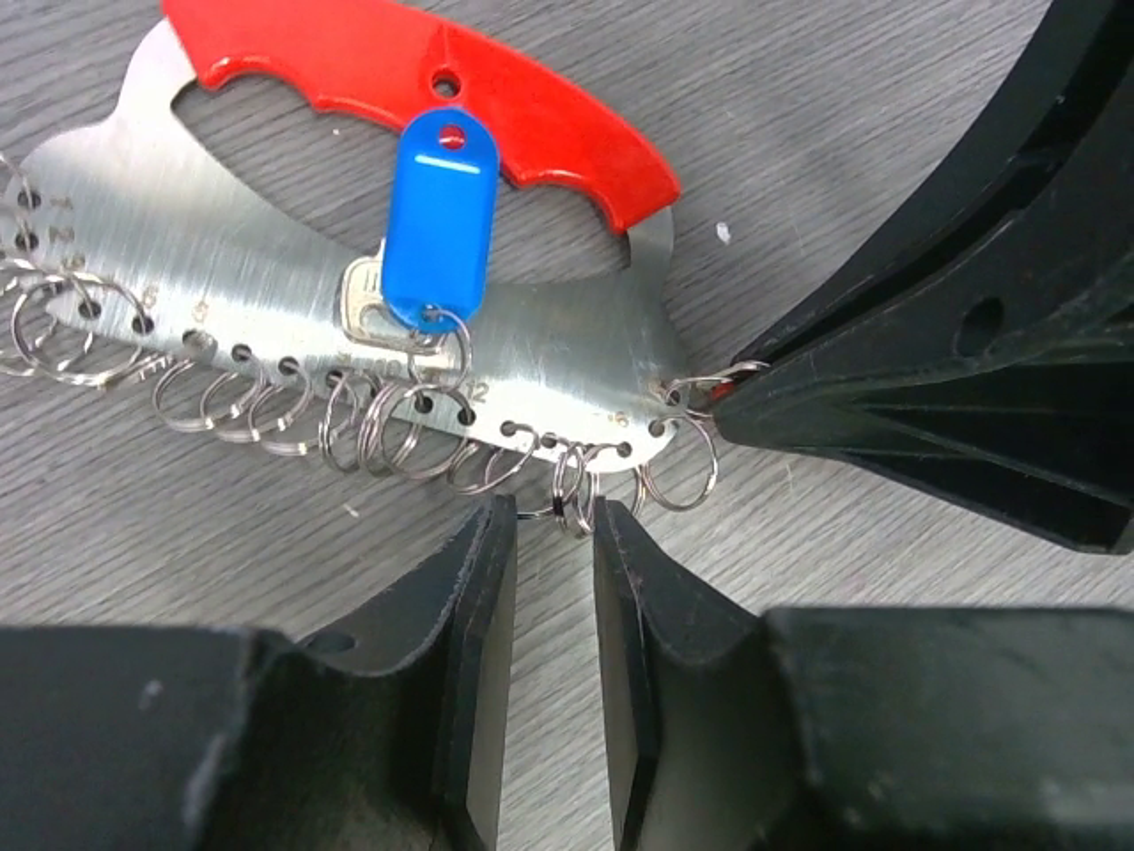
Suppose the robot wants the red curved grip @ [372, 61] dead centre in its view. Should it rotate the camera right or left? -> left
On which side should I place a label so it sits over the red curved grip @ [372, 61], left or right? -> left
